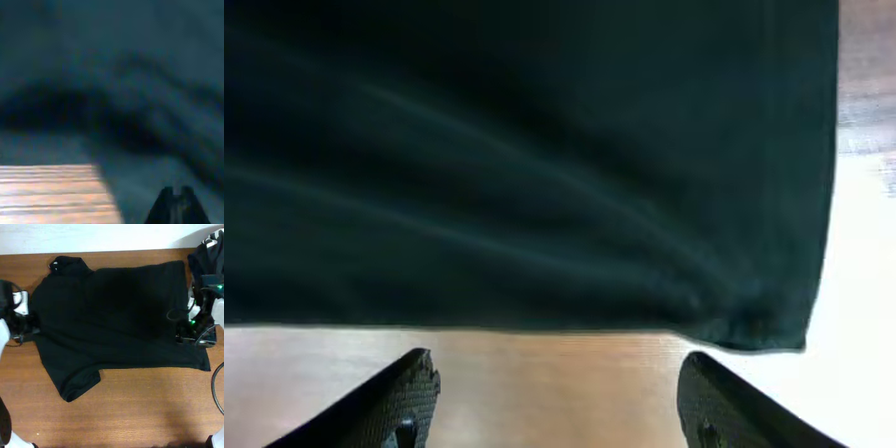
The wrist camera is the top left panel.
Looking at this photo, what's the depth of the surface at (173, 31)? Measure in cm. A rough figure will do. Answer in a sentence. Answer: Seen from the camera, the surface at (173, 31) lies at a depth of 18 centimetres.
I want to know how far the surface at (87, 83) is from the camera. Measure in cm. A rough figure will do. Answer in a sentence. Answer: The range from the camera to the surface at (87, 83) is 18 centimetres.
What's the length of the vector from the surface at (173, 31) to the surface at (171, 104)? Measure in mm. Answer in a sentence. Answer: The segment joining the surface at (173, 31) and the surface at (171, 104) has a length of 45 millimetres.
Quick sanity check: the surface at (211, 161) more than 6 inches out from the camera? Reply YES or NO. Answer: YES
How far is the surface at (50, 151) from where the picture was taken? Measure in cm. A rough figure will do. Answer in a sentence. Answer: Along the camera's viewing axis, the surface at (50, 151) is 19 centimetres out.
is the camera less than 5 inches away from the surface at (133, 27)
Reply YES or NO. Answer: NO
